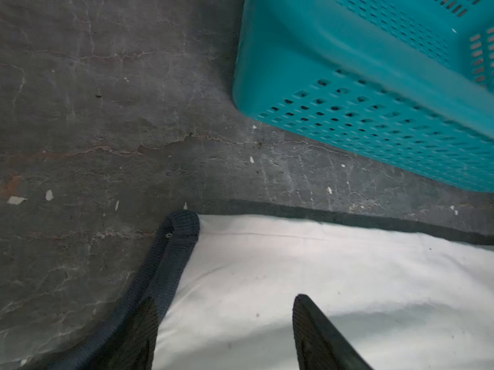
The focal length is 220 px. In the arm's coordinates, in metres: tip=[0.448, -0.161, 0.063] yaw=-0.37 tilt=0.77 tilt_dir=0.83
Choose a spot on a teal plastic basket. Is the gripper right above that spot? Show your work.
Teal plastic basket: pixel (409, 82)
Going straight down, the gripper lands at: (202, 295)
Gap right in the picture ≈ 0.061 m
Gap up in the picture ≈ 0.088 m
Picture right, in the arm's axes = (cos(yaw), sin(yaw)) = (cos(-0.37), sin(-0.37)) = (0.932, -0.362)
Picture up, in the arm's axes = (-sin(yaw), cos(yaw)) = (0.362, 0.932)
Move = gap right × picture right + gap up × picture up = 0.061 × (0.932, -0.362) + 0.088 × (0.362, 0.932) = (0.089, 0.060) m
Goal = tip + move = (0.448, -0.161) + (0.089, 0.060) = (0.537, -0.101) m
Distance to move = √(0.089² + 0.060²) = 0.107 m
Lined up (within 0.02 m)? 0.107 ≥ 0.02, so no
